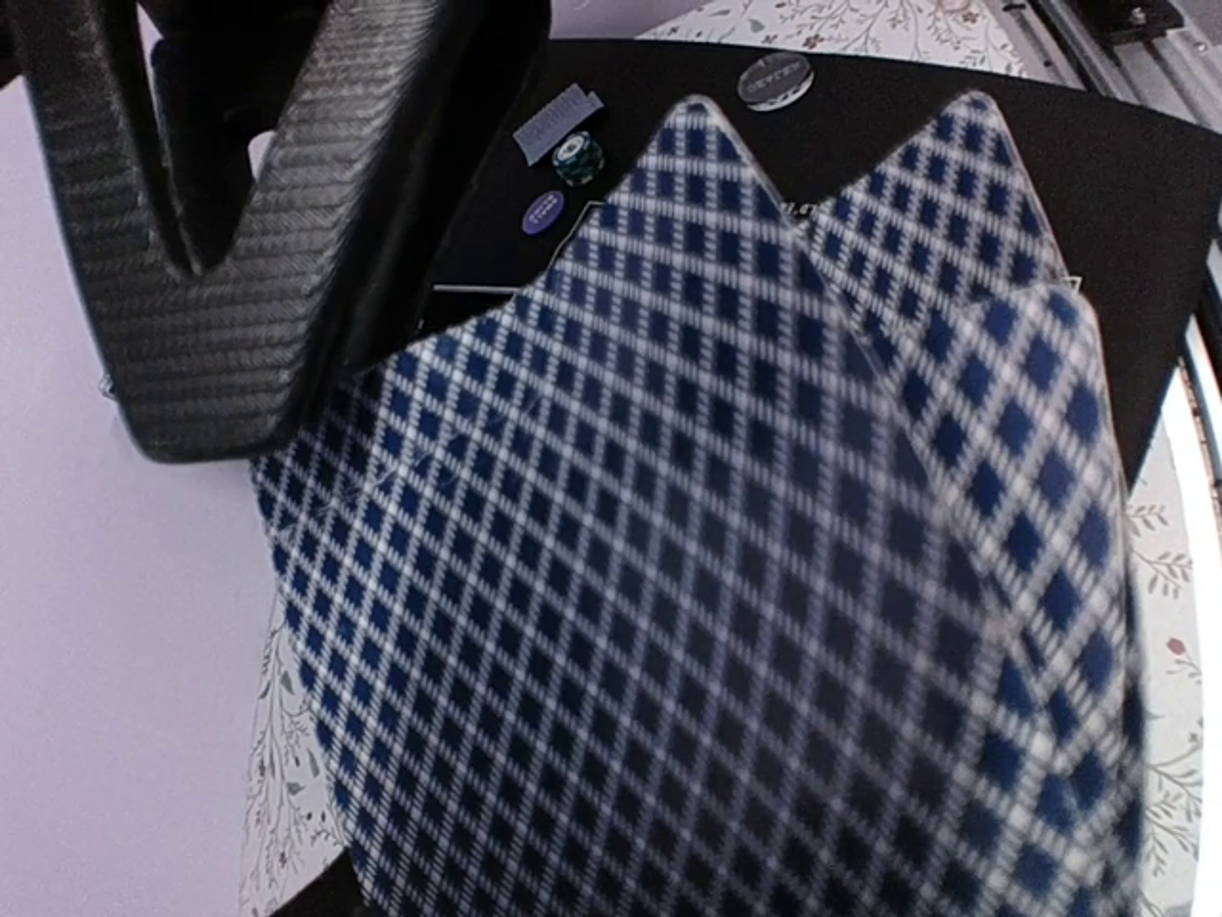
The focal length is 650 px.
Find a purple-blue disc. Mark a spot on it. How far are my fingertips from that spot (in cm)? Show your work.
Where the fingertips would meet: pixel (608, 779), depth ≈ 9.4 cm
Purple-blue disc: pixel (545, 211), depth ≈ 53.7 cm
Forward = object depth - fingertip depth = 53.7 - 9.4 = 44.3 cm
Right of the fingertips ≈ -5.3 cm
Down from the fingertips ≈ -25.9 cm
Straight-line distance = √(forward² + right² + down²) = √(44.3² + (-5.3)² + (-25.9)²) = 51.6 cm
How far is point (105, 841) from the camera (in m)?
0.379
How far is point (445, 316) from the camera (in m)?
0.535
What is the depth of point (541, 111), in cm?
59.6
